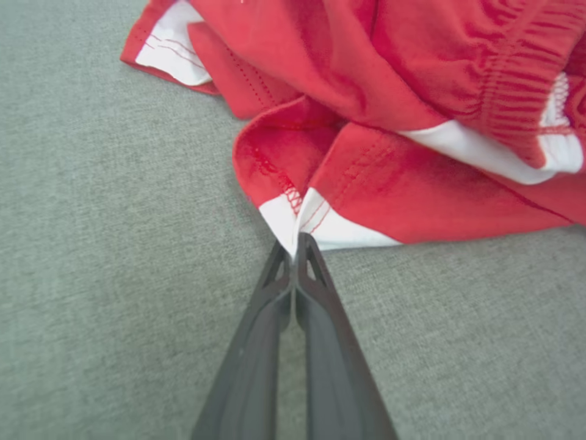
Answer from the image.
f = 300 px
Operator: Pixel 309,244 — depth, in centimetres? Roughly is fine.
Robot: 9 centimetres
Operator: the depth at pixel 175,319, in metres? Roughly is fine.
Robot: 0.09 metres
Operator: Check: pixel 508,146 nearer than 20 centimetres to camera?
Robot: yes
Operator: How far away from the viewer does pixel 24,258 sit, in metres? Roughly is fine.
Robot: 0.09 metres
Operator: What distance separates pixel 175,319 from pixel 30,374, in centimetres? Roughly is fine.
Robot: 4 centimetres
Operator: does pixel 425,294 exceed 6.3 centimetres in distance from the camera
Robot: yes
